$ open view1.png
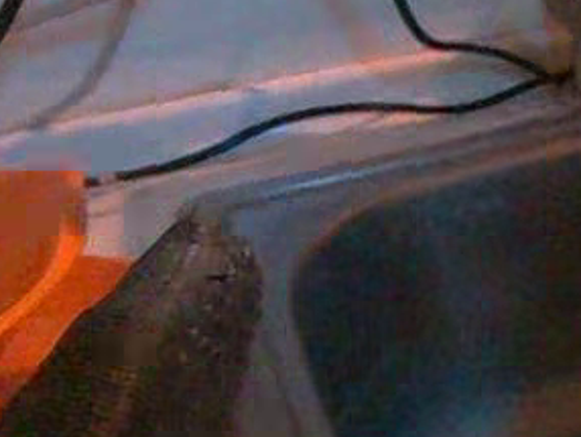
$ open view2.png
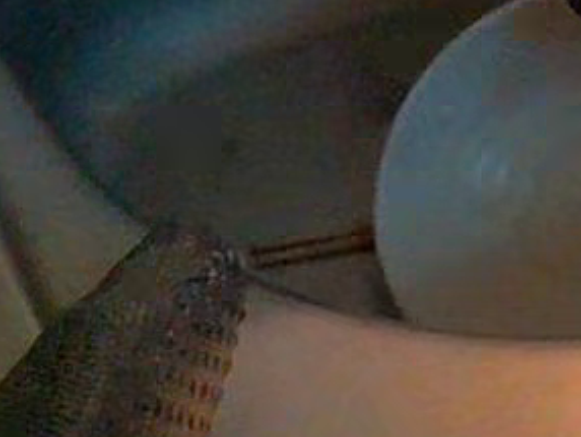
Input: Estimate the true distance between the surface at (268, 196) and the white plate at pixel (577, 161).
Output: approx 6.1 inches
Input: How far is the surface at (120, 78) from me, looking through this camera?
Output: Maybe 17.4 inches.
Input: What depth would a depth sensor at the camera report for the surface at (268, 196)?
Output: 16.1 inches from the camera.
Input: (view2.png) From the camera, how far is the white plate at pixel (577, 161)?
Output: Around 12.3 inches.
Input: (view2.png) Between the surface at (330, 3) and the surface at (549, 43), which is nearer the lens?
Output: That's the surface at (549, 43).
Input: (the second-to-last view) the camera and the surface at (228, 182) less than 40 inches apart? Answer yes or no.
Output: yes
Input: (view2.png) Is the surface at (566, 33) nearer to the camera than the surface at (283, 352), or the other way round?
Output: That would be the surface at (283, 352).
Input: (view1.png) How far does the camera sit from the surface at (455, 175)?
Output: Somewhere near 17.6 inches.
